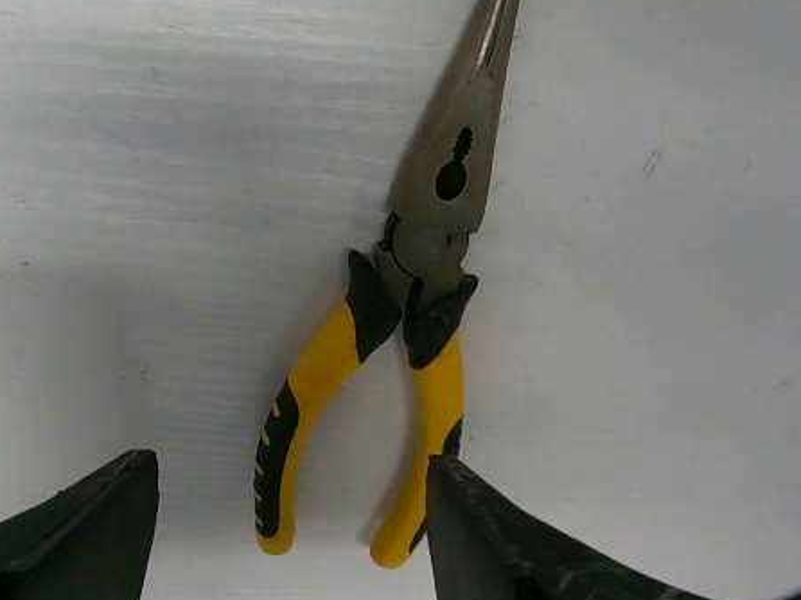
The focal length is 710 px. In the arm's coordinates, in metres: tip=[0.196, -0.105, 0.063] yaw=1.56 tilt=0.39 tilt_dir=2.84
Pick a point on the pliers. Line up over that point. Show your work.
Pliers: pixel (412, 282)
Spot straight below the gripper: (273, 356)
Gap right in the image ≈ 0.035 m
Gap up in the image ≈ 0.024 m
Image right, in the arm's axes = (cos(yaw), sin(yaw)) = (cos(1.56), sin(1.56)) = (0.011, 1.000)
Image up, in the arm's axes = (-sin(yaw), cos(yaw)) = (-1.000, 0.011)
Move = gap right · image right + gap up · image up = 0.035 · (0.011, 1.000) + 0.024 · (-1.000, 0.011) = (-0.024, 0.035) m
Target = tip + move = (0.196, -0.105) + (-0.024, 0.035) = (0.172, -0.070) m
Length of the move = √((-0.024)² + 0.035²) = 0.042 m
Lined up already (within 0.02 m)? 0.042 ≥ 0.02, so no
